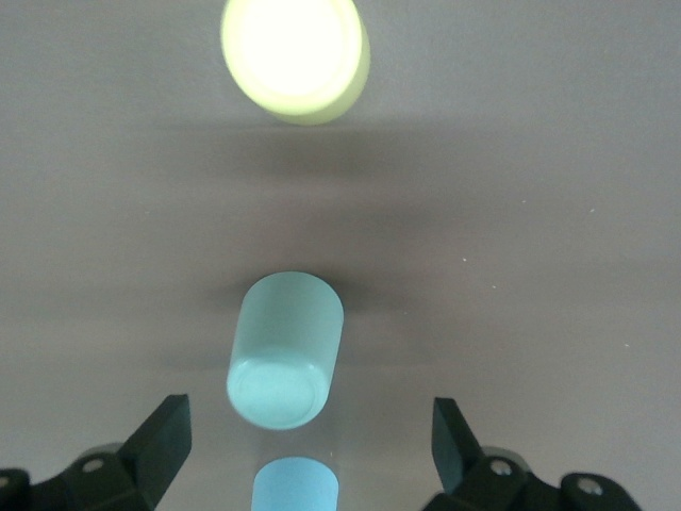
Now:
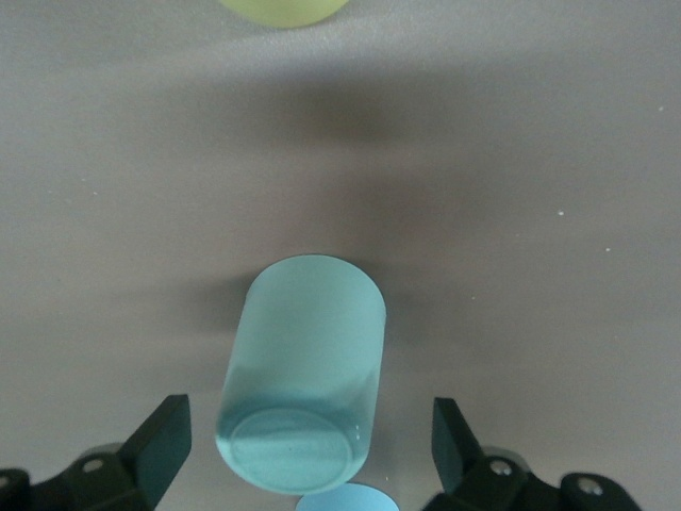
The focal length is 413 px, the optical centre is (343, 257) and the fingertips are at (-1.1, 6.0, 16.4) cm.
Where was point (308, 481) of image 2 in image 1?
[286, 416]
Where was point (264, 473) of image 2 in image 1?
[255, 410]
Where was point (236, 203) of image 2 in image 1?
[242, 230]
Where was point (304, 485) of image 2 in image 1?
[283, 420]
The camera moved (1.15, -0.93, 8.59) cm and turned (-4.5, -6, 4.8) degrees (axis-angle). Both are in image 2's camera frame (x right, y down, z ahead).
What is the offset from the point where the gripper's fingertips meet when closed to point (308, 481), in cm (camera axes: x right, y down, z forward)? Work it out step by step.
Match in image 1: (286, 416)
Lens distortion: small
Without the rotation = (286, 416) rotated by (4.5, 6, -4.8) degrees = (342, 381)
Disparity in y = 381 - 481 = -100 px
Pixels from centre = 381 - 257 = 124 px
Depth = (focal length * move down - pixels from centre * move ahead) / disparity = (413 * (-0.93) - 124 * 8.59) / (-100) = (-384.09 - 1065.16) / (-100) = -1449.25 / (-100) = 14.5 cm
Right of the camera = (x - centre x) * depth / focal length = (308 - 343) * 14.5 / 413 = -1.2 cm
Down from the camera = (y - centre y) * depth / focal length = (481 - 257) * 14.5 / 413 = 7.9 cm
From the fingertips = (right, down, depth) - fingertips = (-1.2, 7.9, 14.5) - (-1.1, 6.0, 16.4) = (-0.1, 1.9, -1.9) cm
Between the fingers? maybe
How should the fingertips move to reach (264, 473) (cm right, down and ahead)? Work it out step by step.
Match in image 1: (255, 410)
Lens distortion: small
Without the rotation = (255, 410) rotated by (4.5, 6, -4.8) degrees = (312, 377)
Disparity in y = 377 - 473 = -96 px
Pixels from centre = 377 - 257 = 120 px
Depth = (focal length * move down - pixels from centre * move ahead) / disparity = (413 * (-0.93) - 120 * 8.59) / (-96) = (-384.09 - 1030.8) / (-96) = -1414.89 / (-96) = 14.7 cm
Right of the camera = (x - centre x) * depth / focal length = (264 - 343) * 14.7 / 413 = -2.8 cm
Down from the camera = (y - centre y) * depth / focal length = (473 - 257) * 14.7 / 413 = 7.7 cm
From the fingertips = (right, down, depth) - fingertips = (-2.8, 7.7, 14.7) - (-1.1, 6.0, 16.4) = (-1.7, 1.7, -1.7) cm
Between the fingers? maybe
